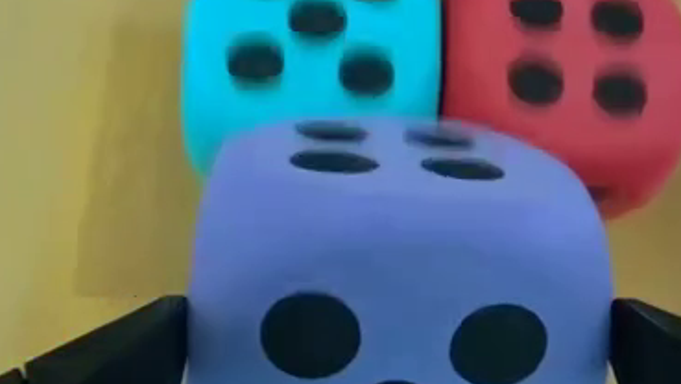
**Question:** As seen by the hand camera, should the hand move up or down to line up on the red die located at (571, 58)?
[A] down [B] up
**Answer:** [B]

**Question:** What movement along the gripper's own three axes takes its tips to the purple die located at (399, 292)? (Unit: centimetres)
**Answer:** left by 0.2 cm / up by 0.9 cm / back by 0.8 cm

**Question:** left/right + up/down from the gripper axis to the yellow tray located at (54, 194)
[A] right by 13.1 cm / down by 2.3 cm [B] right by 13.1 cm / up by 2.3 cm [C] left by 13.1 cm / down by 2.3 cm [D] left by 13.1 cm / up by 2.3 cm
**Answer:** [C]

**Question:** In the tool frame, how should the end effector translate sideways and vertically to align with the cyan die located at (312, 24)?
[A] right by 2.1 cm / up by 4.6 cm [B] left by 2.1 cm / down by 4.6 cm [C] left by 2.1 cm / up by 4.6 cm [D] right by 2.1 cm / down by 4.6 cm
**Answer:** [C]

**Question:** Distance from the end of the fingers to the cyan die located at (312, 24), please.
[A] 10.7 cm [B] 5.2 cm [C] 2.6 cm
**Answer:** [A]

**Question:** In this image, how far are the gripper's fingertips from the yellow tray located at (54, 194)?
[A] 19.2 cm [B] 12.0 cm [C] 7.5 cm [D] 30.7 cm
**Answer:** [A]

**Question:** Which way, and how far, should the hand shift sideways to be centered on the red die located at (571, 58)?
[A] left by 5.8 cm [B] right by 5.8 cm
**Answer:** [B]

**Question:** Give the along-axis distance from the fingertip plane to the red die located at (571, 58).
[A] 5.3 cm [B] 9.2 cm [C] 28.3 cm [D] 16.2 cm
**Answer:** [B]

